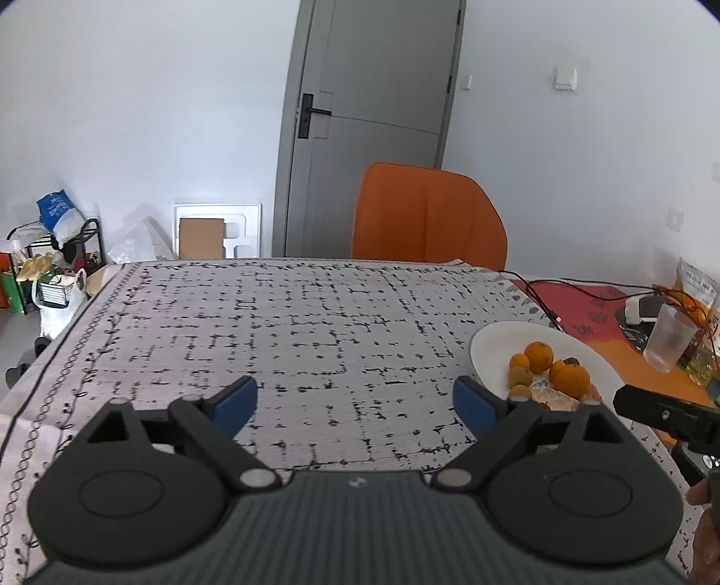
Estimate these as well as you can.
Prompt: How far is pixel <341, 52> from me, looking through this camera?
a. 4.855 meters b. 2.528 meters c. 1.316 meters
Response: c. 1.316 meters

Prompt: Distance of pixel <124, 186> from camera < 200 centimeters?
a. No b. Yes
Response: b. Yes

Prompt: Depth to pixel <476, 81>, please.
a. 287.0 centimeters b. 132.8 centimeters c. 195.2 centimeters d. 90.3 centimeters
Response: b. 132.8 centimeters

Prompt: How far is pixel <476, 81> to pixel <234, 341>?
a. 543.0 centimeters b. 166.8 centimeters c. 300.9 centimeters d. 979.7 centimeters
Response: b. 166.8 centimeters

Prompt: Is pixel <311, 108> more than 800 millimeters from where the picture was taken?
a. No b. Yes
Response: b. Yes

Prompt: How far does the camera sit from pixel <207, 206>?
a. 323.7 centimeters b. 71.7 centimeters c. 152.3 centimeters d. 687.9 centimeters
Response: c. 152.3 centimeters

